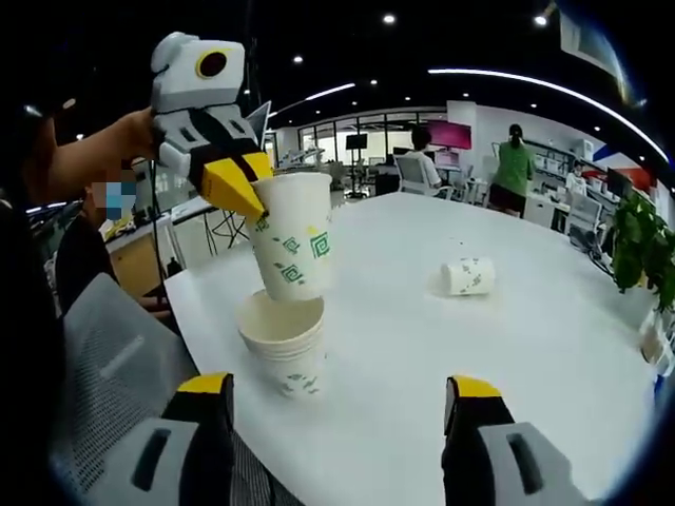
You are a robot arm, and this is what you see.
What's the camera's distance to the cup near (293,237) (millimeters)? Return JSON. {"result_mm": 134}
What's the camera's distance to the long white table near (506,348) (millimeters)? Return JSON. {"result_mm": 221}
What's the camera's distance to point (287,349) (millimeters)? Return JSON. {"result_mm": 144}
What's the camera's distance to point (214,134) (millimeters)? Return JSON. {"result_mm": 125}
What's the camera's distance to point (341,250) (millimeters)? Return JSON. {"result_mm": 514}
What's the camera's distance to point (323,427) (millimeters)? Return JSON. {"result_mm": 171}
